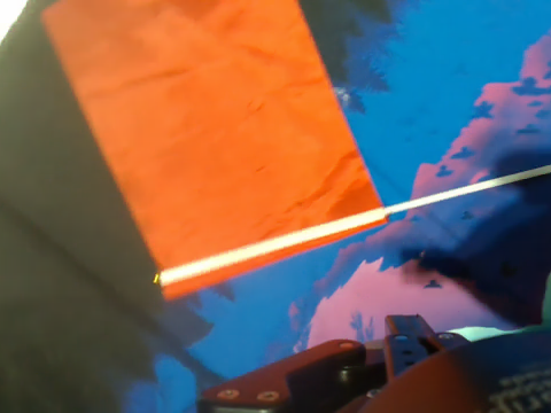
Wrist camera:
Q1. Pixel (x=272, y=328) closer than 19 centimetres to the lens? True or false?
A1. false

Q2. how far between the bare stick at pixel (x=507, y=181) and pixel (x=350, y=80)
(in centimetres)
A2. about 14.6 centimetres

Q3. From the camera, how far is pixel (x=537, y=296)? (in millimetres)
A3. about 399 millimetres

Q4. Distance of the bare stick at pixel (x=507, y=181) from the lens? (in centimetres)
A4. about 39.1 centimetres

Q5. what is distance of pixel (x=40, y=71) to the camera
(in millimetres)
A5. about 456 millimetres

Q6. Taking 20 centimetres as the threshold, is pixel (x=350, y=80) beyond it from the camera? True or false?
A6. true

